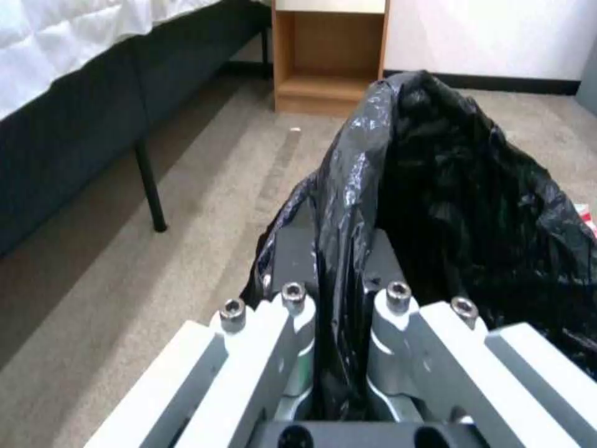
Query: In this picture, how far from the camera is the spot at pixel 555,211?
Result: 19.3 centimeters
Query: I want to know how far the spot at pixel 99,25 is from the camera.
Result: 39.7 centimeters
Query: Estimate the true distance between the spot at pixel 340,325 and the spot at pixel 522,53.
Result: 159.1 centimeters
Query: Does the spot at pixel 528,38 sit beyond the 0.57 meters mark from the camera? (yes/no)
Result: yes
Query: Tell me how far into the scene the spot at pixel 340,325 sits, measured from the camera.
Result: 9.5 centimeters
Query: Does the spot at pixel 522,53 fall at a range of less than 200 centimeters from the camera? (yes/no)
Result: yes
